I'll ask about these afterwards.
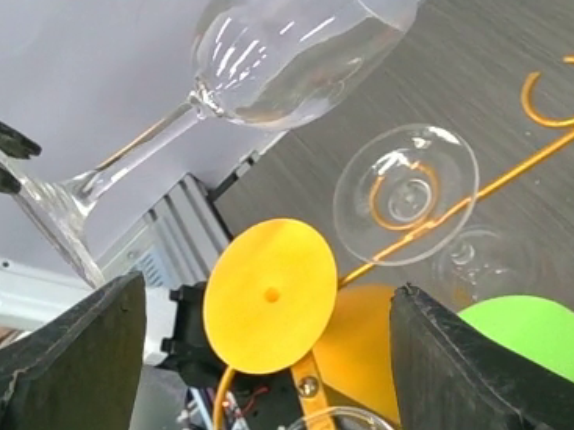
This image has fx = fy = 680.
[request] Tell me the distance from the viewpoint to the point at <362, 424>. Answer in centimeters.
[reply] 26.3 cm
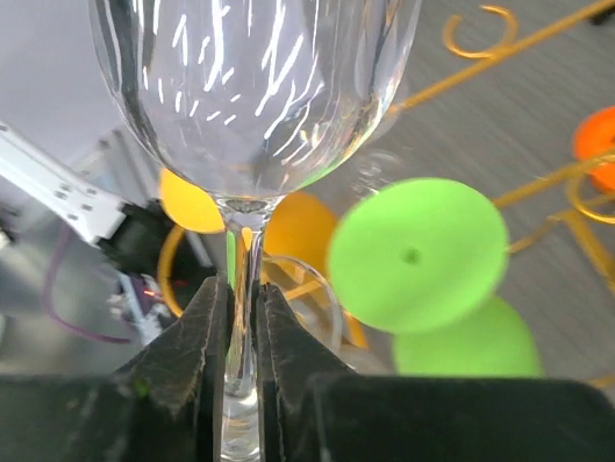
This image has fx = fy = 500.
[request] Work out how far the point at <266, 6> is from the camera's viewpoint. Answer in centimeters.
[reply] 8.3 cm
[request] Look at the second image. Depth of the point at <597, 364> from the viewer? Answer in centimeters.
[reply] 48.7 cm
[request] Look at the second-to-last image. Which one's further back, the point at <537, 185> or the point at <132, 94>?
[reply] the point at <132, 94>
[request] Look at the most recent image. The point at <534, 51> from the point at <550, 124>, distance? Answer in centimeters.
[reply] 11.0 cm
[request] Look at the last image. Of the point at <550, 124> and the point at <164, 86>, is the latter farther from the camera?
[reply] no
